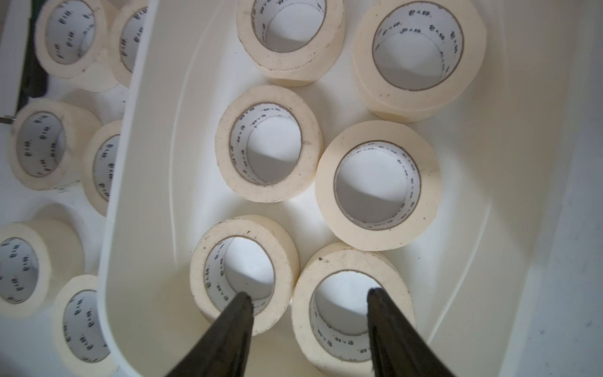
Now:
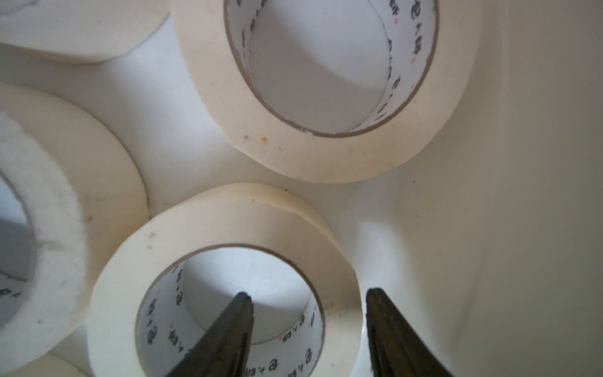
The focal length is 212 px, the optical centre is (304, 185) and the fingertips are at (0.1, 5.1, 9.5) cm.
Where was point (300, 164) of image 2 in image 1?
[404, 103]
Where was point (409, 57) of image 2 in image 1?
[453, 56]
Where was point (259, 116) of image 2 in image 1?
[385, 86]
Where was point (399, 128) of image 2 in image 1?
[451, 82]
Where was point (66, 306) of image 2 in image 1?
[309, 168]
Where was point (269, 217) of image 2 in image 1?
[391, 127]
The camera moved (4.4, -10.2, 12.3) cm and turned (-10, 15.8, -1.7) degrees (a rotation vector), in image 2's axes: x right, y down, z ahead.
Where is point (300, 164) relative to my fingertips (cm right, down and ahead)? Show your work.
Same point in image 1: (404, 103)
Lens distortion: small, but non-square pixels can throw off triangulation
Estimated depth ≈ 8.9 cm
Right of the camera = (x − centre x) × depth / focal length = (300 − 304) × 8.9 / 212 = -0.2 cm
Down from the camera = (y − centre y) × depth / focal length = (164 − 185) × 8.9 / 212 = -0.9 cm
From the fingertips = (right, down, depth) − fingertips = (-0.2, -0.9, 8.9) − (0.1, 5.1, 9.5) = (-0.3, -6.0, -0.6) cm
Between the fingers? no
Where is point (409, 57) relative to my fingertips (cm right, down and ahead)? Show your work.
Same point in image 1: (453, 56)
Lens distortion: small, but non-square pixels can throw off triangulation
Estimated depth ≈ 10.3 cm
Right of the camera ≈ 5.1 cm
Down from the camera ≈ -5.8 cm
From the fingertips = (right, down, depth) − fingertips = (5.1, -5.8, 10.3) − (0.1, 5.1, 9.5) = (5.0, -10.9, 0.8) cm
Between the fingers? no
